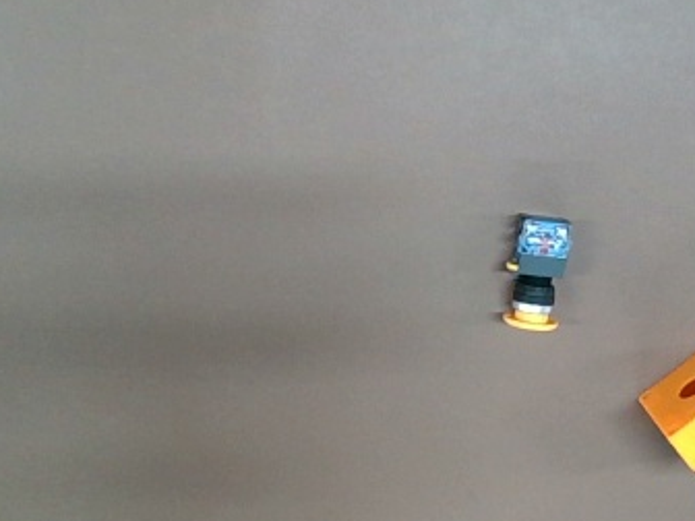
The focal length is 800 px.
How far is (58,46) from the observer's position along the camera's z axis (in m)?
0.550

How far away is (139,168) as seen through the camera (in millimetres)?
563

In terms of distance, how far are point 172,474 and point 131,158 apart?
9.14 inches

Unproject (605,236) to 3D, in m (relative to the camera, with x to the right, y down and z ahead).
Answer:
(0.182, -0.017, 0.550)

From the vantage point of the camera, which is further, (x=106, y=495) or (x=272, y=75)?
(x=106, y=495)

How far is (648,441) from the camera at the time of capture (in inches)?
22.84

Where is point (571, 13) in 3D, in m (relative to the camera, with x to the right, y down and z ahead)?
(0.149, -0.164, 0.521)

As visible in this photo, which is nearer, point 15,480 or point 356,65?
point 356,65

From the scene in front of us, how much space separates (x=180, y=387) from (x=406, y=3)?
1.020 ft

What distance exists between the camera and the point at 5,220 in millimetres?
577

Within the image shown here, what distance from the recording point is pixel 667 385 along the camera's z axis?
22.01 inches

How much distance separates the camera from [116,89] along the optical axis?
0.553 meters

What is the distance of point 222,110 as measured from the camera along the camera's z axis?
1.809 feet

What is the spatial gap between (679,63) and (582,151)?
0.288 ft

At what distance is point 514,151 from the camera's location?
543mm

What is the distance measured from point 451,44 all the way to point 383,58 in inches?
1.82

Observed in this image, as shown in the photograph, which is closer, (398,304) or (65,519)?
(398,304)

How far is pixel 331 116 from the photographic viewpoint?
547 mm

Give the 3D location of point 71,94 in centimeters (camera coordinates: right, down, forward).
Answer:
(-17.8, -10.9, 55.6)

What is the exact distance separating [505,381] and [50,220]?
13.22 inches

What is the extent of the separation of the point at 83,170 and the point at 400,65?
0.733 feet
